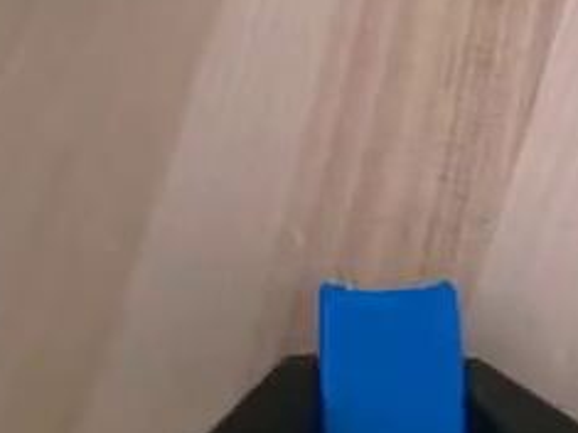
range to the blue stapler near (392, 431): 3.4 inches
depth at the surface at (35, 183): 4.5 inches
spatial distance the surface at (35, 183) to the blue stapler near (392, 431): 2.4 inches
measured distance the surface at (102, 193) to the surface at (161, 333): 0.8 inches
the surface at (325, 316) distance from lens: 3.7 inches
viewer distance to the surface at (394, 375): 3.5 inches
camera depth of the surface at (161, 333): 4.3 inches
